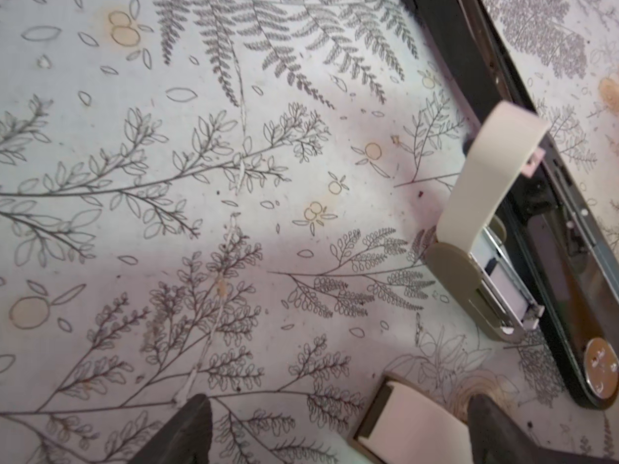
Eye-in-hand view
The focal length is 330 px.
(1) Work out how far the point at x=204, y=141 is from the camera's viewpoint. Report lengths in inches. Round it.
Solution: 5
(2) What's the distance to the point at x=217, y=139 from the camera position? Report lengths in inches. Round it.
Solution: 5
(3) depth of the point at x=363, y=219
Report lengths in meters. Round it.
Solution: 0.15
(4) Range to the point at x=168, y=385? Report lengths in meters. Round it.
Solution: 0.11
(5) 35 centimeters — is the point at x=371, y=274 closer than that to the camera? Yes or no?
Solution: Yes
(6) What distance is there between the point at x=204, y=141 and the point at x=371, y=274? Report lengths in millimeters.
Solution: 85
